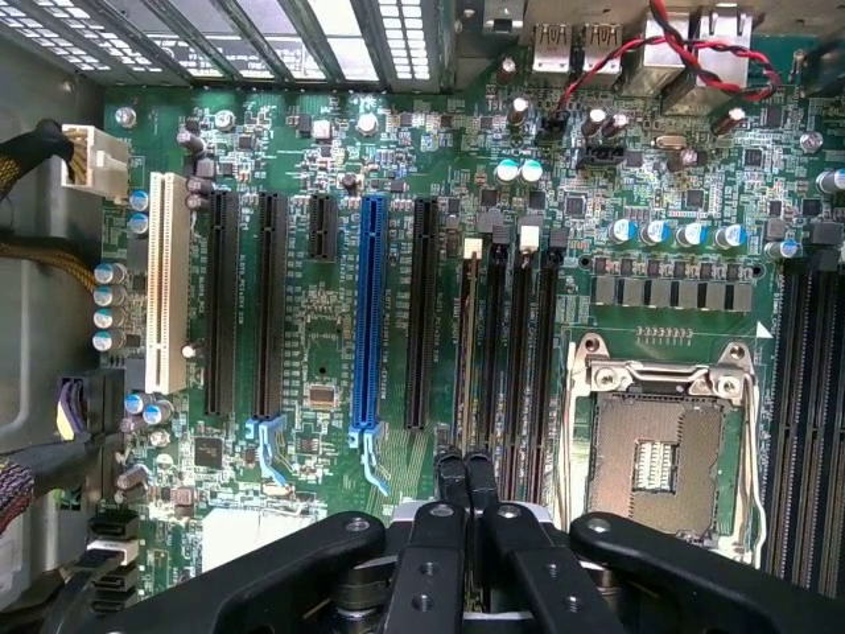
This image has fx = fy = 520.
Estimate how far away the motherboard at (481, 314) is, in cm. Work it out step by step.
Physical size ≈ 27.1 cm
Endpoints: (97, 333), (780, 300)
Size in pixels = √((780 − 97)² + (333 − 300)²) = 684 px
Distance from the camera = focal length × physical size / size in pixels = 520 × 27.1 / 684 = 20.6 cm
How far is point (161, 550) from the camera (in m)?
0.221
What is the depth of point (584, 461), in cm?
20.6
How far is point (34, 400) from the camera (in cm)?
19.4
